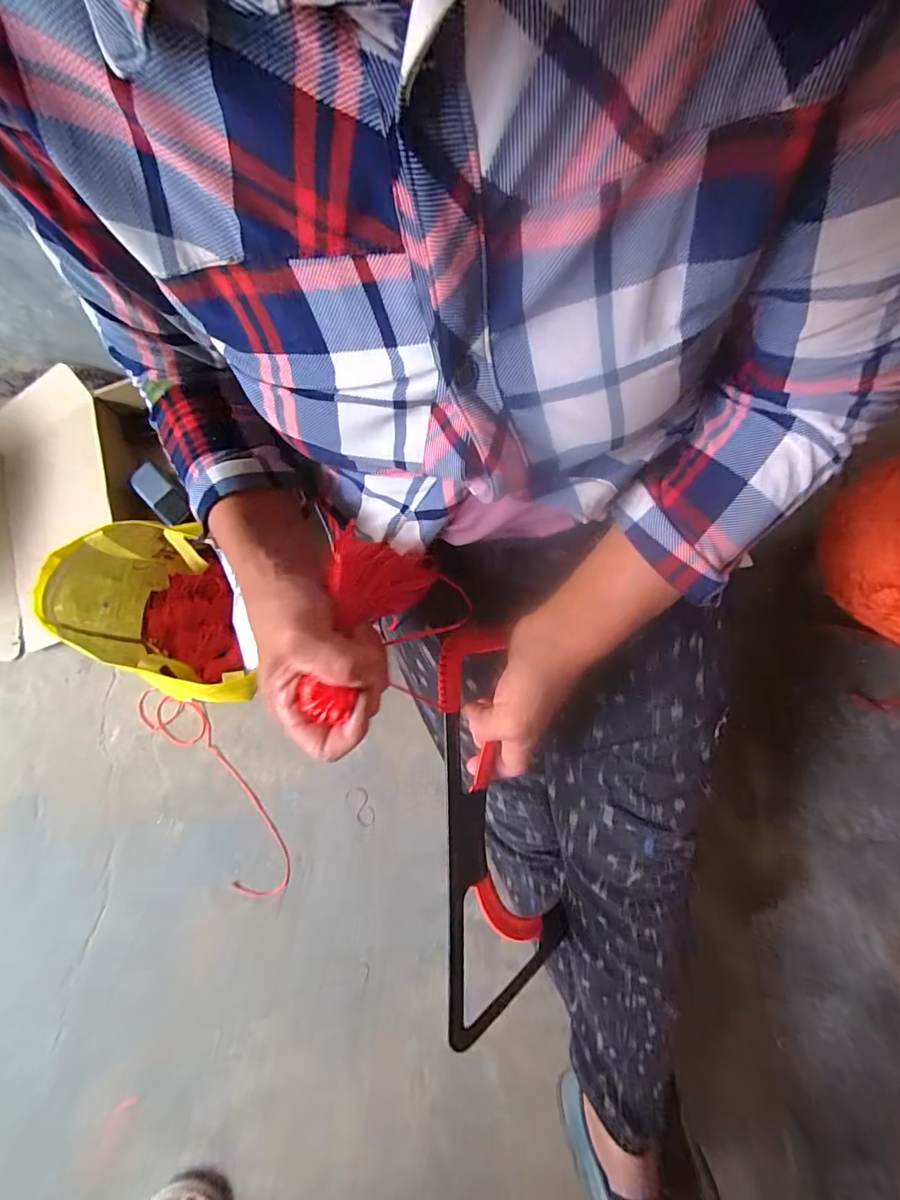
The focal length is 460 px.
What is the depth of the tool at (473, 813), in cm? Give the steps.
Edge pixels: (465, 624), (478, 1039)
True span across the line of sight: about 34.4 cm
Apparent span = sqrt((478 - 465)^2 + (1039 - 624)^2) = 415 px
Distance = focal length * true span / apparent span = 460 * 34.4 / 415 = 38.1 cm
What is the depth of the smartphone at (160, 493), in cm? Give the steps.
Edge pixels: (138, 467), (186, 522)
True span across the line of sight: about 12.4 cm
Apparent span = sqrt((186 - 138)^2 + (522 - 467)^2) = 73 px
Distance = focal length * true span / apparent span = 460 * 12.4 / 73 = 78.1 cm
